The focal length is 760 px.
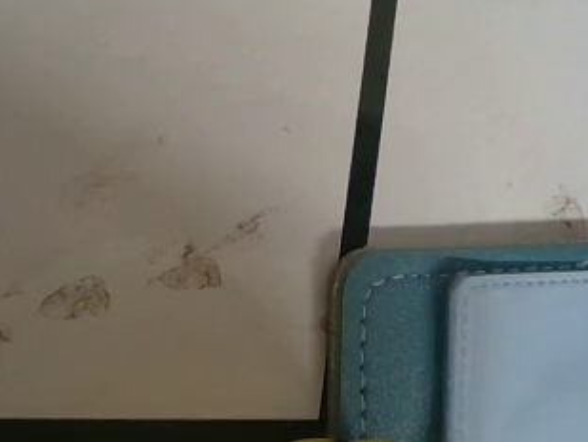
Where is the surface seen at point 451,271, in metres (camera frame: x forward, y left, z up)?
(0.098, -0.021, -0.007)

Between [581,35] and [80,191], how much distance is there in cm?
7.9

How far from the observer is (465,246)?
0.344ft

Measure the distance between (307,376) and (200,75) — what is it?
0.04 metres

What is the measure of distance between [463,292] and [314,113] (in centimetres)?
3.0

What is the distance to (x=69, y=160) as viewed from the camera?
0.08 metres

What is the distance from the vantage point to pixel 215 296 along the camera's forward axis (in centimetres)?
8.9

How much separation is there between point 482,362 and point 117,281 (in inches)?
1.91

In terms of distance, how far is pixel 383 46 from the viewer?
9.8 centimetres

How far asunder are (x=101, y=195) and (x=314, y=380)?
0.04 metres

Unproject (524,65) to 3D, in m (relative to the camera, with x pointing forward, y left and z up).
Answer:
(0.109, -0.034, 0.023)

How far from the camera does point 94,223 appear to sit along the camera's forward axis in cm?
8.3

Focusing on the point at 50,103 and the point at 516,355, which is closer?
the point at 50,103

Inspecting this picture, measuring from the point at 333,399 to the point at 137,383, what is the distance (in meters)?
0.02

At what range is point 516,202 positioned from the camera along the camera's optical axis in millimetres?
109

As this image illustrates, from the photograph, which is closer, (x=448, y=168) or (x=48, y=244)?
(x=48, y=244)

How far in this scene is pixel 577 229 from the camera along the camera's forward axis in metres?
0.11

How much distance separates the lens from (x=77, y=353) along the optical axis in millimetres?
82

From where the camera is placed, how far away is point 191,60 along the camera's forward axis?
8.7 cm

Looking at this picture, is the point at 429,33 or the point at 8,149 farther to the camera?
the point at 429,33

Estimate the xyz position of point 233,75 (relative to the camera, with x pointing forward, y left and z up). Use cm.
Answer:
(8.9, 0.7, 1.7)
